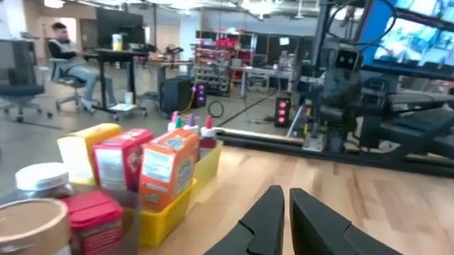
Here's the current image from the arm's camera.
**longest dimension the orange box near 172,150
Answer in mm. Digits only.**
93

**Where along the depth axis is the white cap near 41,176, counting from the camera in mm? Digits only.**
246

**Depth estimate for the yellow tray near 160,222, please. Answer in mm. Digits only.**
309

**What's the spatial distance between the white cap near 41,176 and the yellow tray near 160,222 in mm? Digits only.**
117

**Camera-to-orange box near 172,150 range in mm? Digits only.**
305

